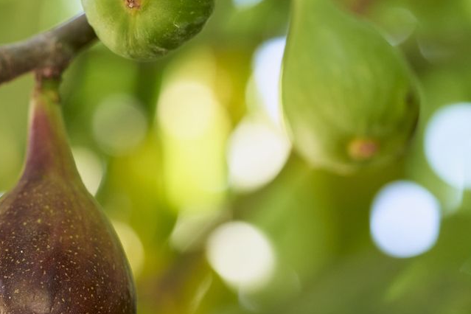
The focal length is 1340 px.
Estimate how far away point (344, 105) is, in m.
0.340
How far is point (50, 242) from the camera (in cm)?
28.1
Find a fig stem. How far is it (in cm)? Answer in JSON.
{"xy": [48, 133], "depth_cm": 31.4}
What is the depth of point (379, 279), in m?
0.444
